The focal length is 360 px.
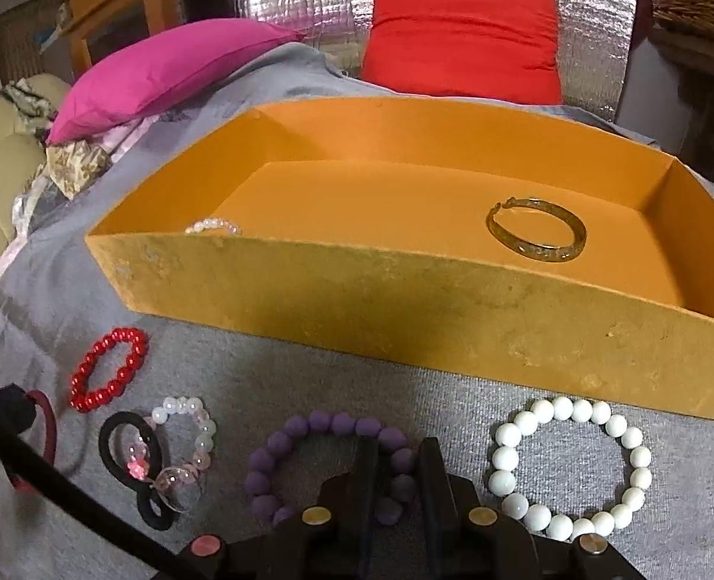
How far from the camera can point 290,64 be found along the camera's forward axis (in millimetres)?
522

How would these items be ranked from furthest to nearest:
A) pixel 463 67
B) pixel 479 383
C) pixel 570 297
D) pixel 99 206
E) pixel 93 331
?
pixel 463 67 > pixel 99 206 > pixel 93 331 > pixel 479 383 > pixel 570 297

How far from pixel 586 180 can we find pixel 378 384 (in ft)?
0.77

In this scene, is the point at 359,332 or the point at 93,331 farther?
the point at 93,331

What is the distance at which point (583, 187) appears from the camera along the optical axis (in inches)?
9.51

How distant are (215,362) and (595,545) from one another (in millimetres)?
167

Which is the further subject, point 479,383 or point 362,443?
point 479,383

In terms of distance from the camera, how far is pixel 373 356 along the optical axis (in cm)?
15.2

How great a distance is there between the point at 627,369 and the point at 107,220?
27.3 cm

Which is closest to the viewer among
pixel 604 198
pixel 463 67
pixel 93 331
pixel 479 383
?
pixel 479 383

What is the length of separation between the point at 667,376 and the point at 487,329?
3.08 inches

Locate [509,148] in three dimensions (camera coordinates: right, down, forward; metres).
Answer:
(0.113, -0.114, 0.248)

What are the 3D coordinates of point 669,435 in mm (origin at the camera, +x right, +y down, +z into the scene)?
(138, 58, 105)

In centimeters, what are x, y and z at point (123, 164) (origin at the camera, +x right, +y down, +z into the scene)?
(-37.1, -21.5, 46.3)

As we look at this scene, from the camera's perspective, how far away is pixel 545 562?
0.05m

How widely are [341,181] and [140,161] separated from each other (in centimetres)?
37.8

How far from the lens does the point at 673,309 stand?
81 mm

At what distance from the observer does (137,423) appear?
13.4 cm

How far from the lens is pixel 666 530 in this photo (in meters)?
0.08

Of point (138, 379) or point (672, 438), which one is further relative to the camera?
point (138, 379)

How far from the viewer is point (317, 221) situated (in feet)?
0.77

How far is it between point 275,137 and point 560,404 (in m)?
0.31

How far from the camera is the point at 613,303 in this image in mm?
90
